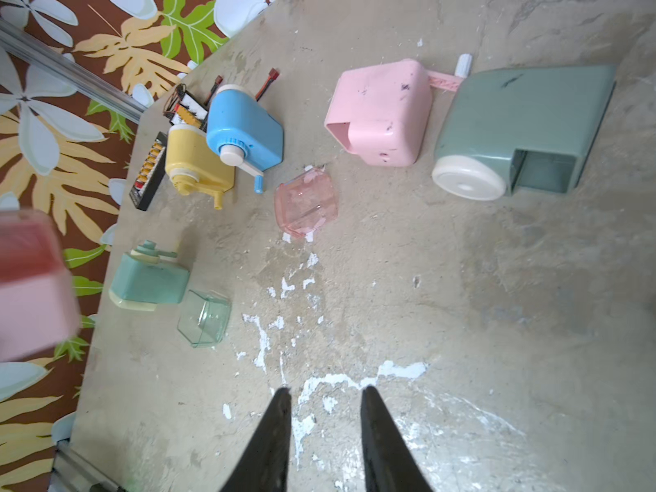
Looking at the image, does the pink pencil sharpener at column 380, row 105 sit to the right of the end effector?
yes
How far should I advance the hand so its fingertips are level with the pink pencil sharpener at column 380, row 105? A rough figure will do. Spell it out.
eighteen centimetres
To center the gripper's aim on the pink pencil sharpener at column 380, row 105, which vertical direction in the camera picture?
up
